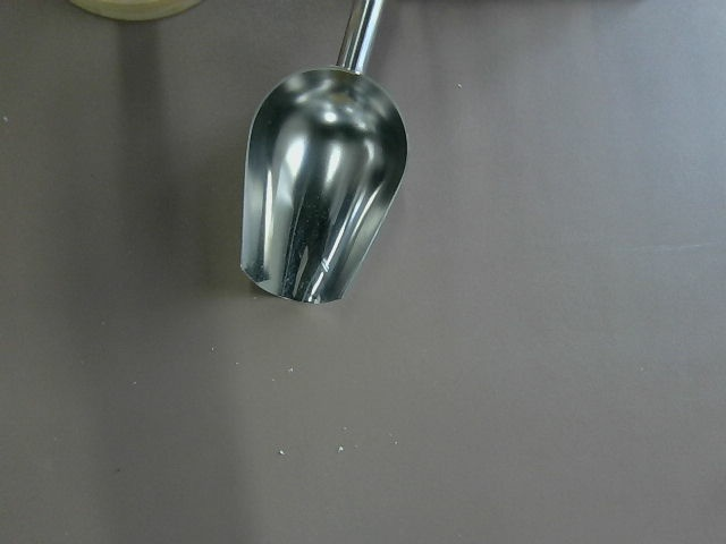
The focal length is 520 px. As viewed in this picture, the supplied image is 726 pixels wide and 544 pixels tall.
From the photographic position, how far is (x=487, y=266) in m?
0.365

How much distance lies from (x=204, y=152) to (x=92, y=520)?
9.89 inches

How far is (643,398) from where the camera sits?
1.226 feet

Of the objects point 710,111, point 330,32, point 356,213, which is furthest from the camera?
point 710,111

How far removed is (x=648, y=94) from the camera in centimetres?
37.7

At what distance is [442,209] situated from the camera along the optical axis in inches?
14.25

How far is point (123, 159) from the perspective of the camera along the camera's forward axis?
13.54 inches

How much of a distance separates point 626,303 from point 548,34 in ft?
0.653

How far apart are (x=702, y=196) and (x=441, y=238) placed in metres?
0.196

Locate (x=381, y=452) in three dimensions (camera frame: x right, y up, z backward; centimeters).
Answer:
(1.2, -12.4, -35.6)

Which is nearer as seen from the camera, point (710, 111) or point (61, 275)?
point (61, 275)

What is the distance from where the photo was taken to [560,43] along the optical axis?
1.219ft

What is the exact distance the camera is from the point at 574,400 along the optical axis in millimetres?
369

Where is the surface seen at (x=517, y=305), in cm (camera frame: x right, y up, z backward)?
(10.7, -2.5, -36.7)

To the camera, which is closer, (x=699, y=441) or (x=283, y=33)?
(x=283, y=33)

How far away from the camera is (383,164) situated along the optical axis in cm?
32.7

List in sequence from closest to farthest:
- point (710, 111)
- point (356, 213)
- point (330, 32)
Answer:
point (356, 213) → point (330, 32) → point (710, 111)

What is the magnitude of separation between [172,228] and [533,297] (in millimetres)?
250

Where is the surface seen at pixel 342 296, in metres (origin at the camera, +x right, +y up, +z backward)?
(-0.015, -0.017, -0.342)

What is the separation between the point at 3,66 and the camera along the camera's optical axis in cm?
33.7

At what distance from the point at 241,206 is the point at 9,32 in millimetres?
186

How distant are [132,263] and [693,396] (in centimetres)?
40.3

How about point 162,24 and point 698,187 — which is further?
point 698,187
